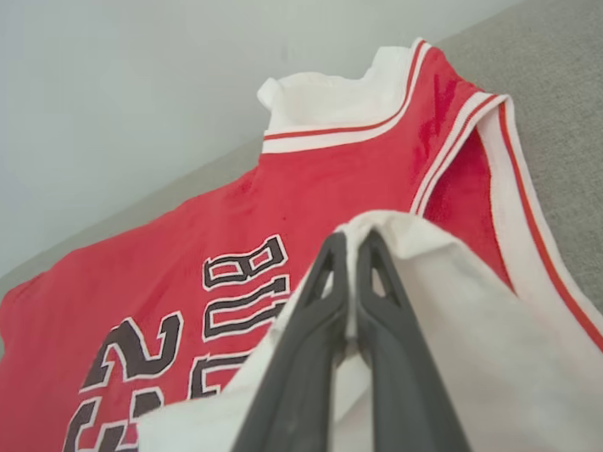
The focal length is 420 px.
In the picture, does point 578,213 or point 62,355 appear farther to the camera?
point 62,355

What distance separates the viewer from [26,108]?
573 mm

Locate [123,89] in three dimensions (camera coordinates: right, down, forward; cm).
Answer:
(-20.8, -16.2, 53.6)

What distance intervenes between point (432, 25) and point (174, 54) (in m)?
0.286

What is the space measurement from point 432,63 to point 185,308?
200 millimetres

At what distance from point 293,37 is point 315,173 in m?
0.264

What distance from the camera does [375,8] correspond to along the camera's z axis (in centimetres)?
42.8

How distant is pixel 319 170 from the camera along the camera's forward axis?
0.263 metres

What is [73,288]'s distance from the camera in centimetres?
35.1

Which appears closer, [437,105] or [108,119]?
[437,105]

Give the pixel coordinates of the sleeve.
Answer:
(506, 372)

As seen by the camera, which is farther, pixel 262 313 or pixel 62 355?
pixel 62 355

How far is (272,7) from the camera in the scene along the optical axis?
17.49 inches

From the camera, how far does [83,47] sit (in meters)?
0.503

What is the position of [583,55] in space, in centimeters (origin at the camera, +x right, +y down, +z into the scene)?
(15.1, -9.3, 20.4)

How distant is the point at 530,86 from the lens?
0.213 metres

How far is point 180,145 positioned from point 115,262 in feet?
0.899

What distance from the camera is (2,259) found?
818 mm
